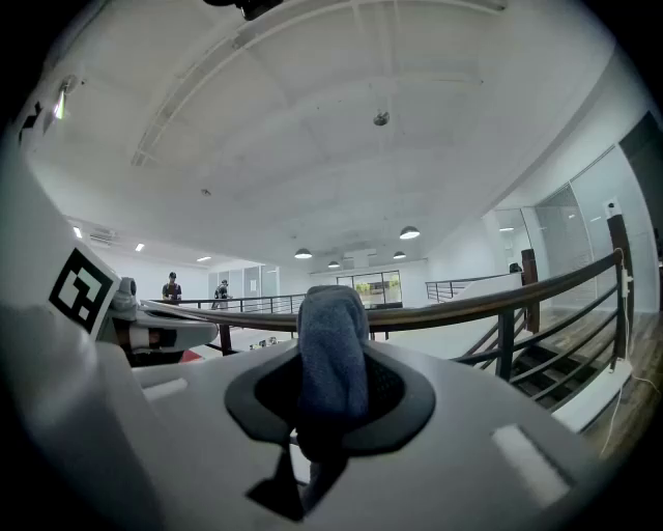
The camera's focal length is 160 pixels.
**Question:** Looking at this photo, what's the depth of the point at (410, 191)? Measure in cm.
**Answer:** 365.5

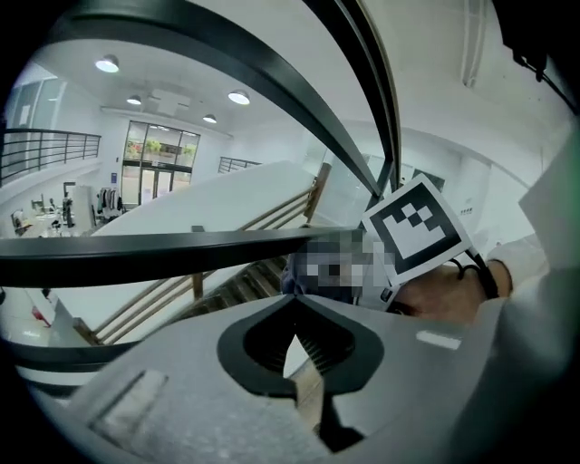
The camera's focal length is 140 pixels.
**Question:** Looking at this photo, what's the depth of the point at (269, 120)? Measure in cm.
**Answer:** 346.1

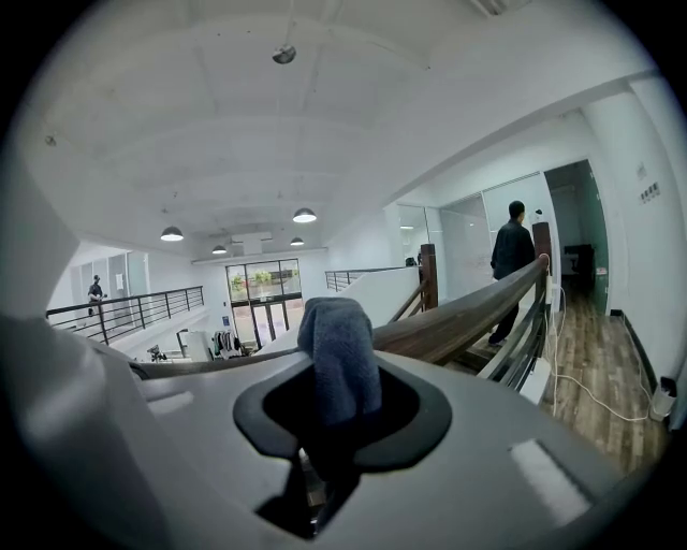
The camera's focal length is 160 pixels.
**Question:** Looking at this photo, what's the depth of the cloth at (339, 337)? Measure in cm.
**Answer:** 9.7

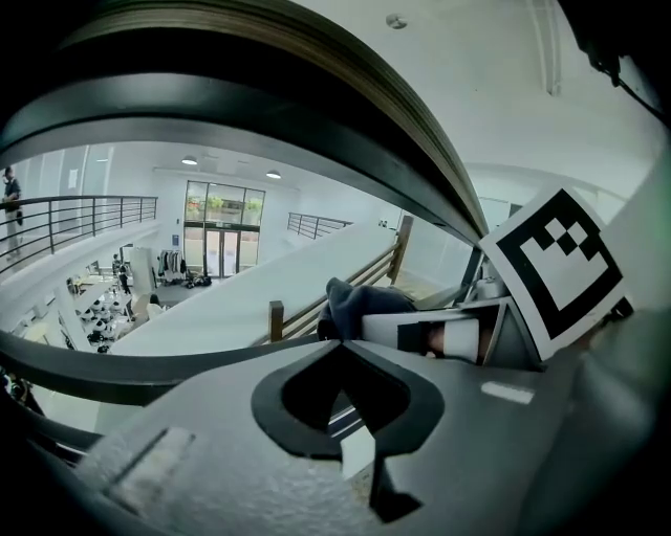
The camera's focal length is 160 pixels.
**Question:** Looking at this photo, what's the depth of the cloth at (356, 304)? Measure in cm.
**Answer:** 15.4

